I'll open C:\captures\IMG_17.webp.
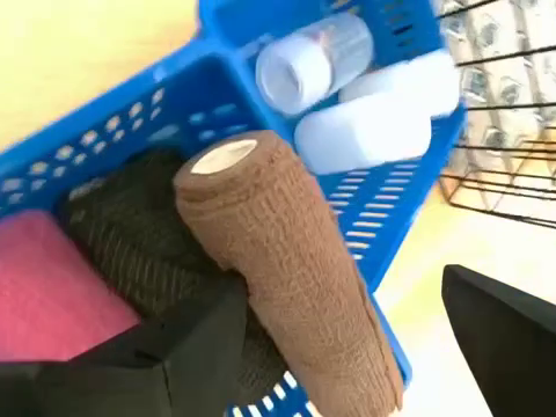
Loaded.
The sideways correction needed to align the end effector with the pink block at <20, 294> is 11.3 cm left.
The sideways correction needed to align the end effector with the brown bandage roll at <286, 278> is 1.7 cm left.
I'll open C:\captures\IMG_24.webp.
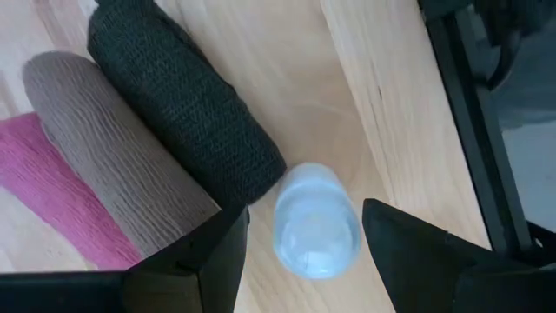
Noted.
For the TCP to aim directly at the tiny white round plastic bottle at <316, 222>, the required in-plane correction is 0.3 cm right and 0.3 cm down.
